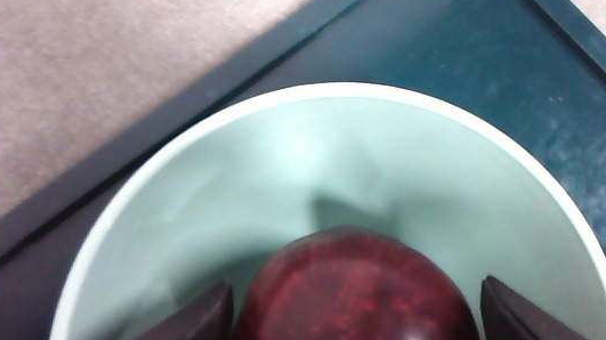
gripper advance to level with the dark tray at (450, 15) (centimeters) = 10.0
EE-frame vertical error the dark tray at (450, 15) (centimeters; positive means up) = 5.7
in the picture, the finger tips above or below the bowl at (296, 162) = below
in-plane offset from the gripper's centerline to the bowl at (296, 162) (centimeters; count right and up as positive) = (-1.8, 2.3)
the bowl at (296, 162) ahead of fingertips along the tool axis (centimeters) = 3.0
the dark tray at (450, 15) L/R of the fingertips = right
